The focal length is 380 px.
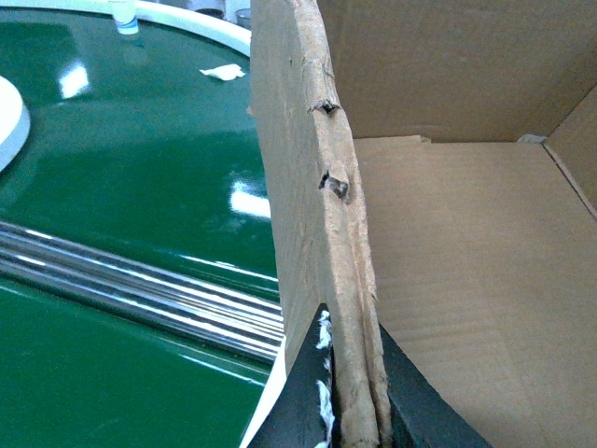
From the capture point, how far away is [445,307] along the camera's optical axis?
0.924ft

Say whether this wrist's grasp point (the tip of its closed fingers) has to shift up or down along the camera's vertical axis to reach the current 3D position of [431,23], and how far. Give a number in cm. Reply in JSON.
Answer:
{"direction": "up", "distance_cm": 17.4}

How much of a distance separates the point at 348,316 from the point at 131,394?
14.30 inches

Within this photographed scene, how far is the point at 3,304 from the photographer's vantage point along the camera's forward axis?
1.380ft

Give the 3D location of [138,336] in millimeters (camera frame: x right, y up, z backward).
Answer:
(-181, -111, -401)

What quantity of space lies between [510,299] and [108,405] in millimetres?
369

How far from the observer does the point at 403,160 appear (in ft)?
1.180

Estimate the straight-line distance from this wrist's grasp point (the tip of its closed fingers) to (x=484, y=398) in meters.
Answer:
0.203

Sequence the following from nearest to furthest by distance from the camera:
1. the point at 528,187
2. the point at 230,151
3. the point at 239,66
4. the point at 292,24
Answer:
the point at 292,24 < the point at 528,187 < the point at 230,151 < the point at 239,66

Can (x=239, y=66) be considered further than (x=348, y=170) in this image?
Yes

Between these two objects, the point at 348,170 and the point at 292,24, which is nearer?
the point at 348,170

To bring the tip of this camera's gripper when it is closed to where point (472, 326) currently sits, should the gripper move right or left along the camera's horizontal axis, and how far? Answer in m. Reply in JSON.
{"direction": "right", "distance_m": 0.113}

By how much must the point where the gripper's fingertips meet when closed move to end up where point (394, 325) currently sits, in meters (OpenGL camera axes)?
(0.053, -0.043, -0.168)

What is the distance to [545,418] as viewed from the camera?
0.804 feet

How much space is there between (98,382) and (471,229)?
381 mm

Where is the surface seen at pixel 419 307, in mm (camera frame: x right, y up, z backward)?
(83, -56, -279)

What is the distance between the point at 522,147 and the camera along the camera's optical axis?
1.291ft

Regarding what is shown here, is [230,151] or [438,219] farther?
[230,151]

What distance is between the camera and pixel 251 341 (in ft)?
1.310

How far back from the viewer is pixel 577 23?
0.285 meters

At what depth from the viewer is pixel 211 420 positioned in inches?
13.67

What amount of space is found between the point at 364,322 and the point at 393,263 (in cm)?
22.8

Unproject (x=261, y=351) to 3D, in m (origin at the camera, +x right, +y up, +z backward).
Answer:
(-0.048, -0.123, -0.391)

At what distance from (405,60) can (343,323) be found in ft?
0.905

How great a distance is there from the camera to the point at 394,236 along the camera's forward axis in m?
0.314

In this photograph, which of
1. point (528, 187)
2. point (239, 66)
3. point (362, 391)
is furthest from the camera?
point (239, 66)

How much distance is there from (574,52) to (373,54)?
17.0 cm
